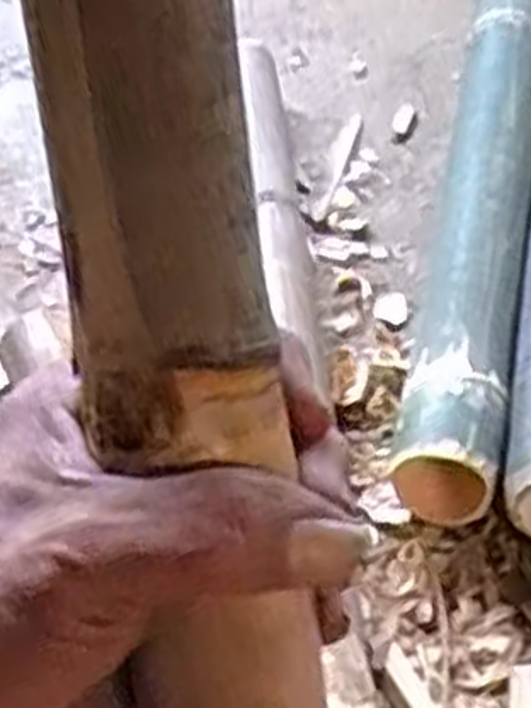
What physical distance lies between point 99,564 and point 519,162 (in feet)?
2.111

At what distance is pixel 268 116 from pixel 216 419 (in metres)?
0.681

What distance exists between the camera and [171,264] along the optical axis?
0.875 feet

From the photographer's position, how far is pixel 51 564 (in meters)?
0.263

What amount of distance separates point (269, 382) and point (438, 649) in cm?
40.9

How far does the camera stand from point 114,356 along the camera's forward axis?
0.272 meters

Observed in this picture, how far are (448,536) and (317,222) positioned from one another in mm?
284

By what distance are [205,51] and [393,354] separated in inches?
21.34

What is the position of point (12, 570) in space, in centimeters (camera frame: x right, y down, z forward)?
(-5.7, 4.9, 26.6)

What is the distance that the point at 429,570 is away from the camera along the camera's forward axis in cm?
68.3

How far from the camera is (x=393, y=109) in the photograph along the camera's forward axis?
997mm

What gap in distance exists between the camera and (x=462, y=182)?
2.785 feet

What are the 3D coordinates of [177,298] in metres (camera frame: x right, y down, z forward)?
(-0.020, -0.012, 0.267)

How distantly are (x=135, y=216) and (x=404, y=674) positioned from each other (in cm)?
43.5

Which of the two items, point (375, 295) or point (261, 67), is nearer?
point (375, 295)

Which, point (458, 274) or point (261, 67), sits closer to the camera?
point (458, 274)

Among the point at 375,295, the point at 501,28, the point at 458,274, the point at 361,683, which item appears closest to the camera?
the point at 361,683

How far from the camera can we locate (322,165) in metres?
0.929

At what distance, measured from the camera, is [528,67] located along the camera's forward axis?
94.3cm

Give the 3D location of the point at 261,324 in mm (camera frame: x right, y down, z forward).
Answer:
(-1, -7, 278)

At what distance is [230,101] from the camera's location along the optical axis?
0.271m

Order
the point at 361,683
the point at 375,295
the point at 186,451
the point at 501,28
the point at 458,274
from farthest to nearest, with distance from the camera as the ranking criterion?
1. the point at 501,28
2. the point at 375,295
3. the point at 458,274
4. the point at 361,683
5. the point at 186,451
